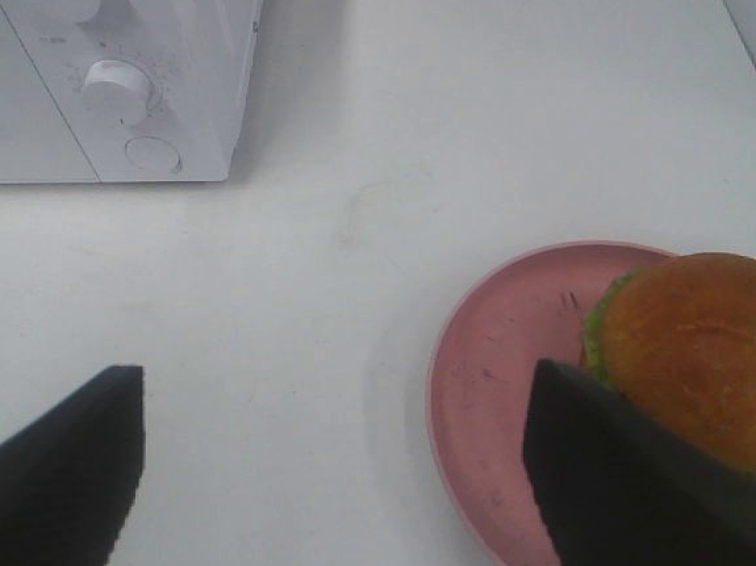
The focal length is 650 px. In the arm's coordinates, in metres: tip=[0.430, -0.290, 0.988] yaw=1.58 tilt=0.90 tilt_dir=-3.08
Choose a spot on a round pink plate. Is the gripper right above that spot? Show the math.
Round pink plate: pixel (506, 359)
Where the gripper would land: (358, 552)
Error right in the picture ~ 0.090 m
Error up in the picture ~ 0.100 m
Picture right, in the arm's axes = (cos(yaw), sin(yaw)) = (cos(1.58), sin(1.58)) = (-0.009, 1.000)
Picture up, in the arm's axes = (-sin(yaw), cos(yaw)) = (-1.000, -0.009)
Move = error right * picture right + error up * picture up = 0.090 * (-0.009, 1.000) + 0.100 * (-1.000, -0.009) = (-0.101, 0.089) m
Goal = tip + move = (0.430, -0.290) + (-0.101, 0.089) = (0.329, -0.201) m
Length of the move = sqrt((-0.101)**2 + 0.089**2) = 0.135 m
Lined up (within 0.02 m)? 0.135 >= 0.02, so no
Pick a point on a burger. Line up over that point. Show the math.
Burger: pixel (690, 346)
Where the gripper would land: (358, 552)
Error right in the picture ~ 0.147 m
Error up in the picture ~ 0.070 m
Picture right, in the arm's axes = (cos(yaw), sin(yaw)) = (cos(1.58), sin(1.58)) = (-0.009, 1.000)
Picture up, in the arm's axes = (-sin(yaw), cos(yaw)) = (-1.000, -0.009)
Move = error right * picture right + error up * picture up = 0.147 * (-0.009, 1.000) + 0.070 * (-1.000, -0.009) = (-0.071, 0.146) m
Goal = tip + move = (0.430, -0.290) + (-0.071, 0.146) = (0.359, -0.144) m
Length of the move = sqrt((-0.071)**2 + 0.146**2) = 0.162 m
Lined up before moving (within 0.02 m)? 0.162 >= 0.02, so no
